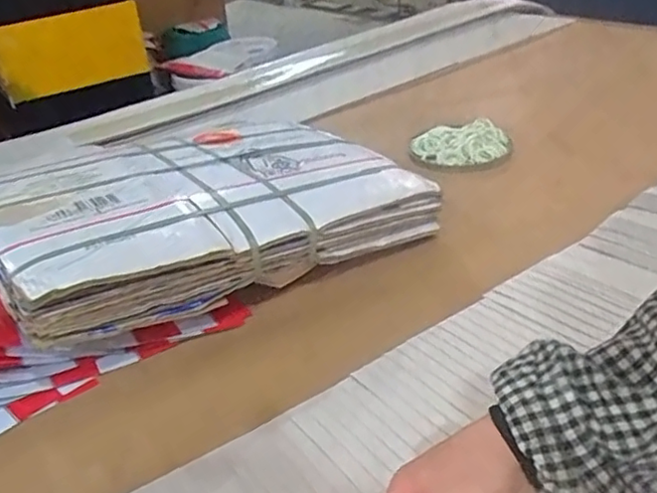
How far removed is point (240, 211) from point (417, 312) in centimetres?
24.2

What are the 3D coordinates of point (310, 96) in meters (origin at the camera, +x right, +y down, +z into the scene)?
(-0.038, -0.313, 1.308)

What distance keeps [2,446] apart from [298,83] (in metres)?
0.998

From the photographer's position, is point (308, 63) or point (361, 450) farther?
point (308, 63)

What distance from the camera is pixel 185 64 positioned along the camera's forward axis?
2064mm

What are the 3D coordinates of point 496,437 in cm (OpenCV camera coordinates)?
(10.2, 11.7, 38.9)

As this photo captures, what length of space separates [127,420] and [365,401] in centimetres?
22.2

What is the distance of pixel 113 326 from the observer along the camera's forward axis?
57.4 cm

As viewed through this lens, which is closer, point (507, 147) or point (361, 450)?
point (361, 450)

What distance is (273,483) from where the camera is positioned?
19.33 inches

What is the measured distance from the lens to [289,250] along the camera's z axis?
666mm

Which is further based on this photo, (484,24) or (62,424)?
(484,24)

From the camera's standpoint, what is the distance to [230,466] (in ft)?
1.650

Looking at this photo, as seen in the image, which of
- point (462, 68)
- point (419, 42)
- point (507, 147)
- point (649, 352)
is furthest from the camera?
point (419, 42)

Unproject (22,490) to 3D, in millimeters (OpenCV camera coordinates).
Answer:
(-262, 209, 520)

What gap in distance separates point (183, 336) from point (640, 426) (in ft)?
1.461

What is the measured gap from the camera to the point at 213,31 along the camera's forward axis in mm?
2265

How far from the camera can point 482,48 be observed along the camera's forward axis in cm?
151.6

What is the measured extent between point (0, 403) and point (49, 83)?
4.759 feet

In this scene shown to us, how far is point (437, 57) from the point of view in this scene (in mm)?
1486

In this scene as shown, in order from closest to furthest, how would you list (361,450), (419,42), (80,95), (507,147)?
(361,450)
(507,147)
(419,42)
(80,95)

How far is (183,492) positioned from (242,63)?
1.877 metres

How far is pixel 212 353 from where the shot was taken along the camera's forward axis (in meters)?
0.624
